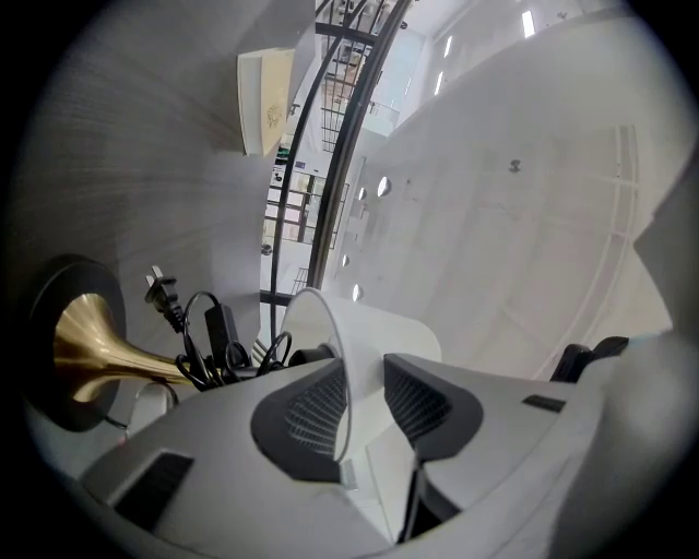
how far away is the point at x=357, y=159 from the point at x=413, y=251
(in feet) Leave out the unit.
13.0
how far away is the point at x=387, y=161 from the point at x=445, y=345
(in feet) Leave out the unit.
18.5
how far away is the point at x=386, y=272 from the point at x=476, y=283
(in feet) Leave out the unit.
10.5
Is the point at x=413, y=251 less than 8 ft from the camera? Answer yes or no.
No
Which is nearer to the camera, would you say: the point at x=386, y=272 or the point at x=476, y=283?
point at x=476, y=283
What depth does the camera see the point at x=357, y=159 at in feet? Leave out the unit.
17.3
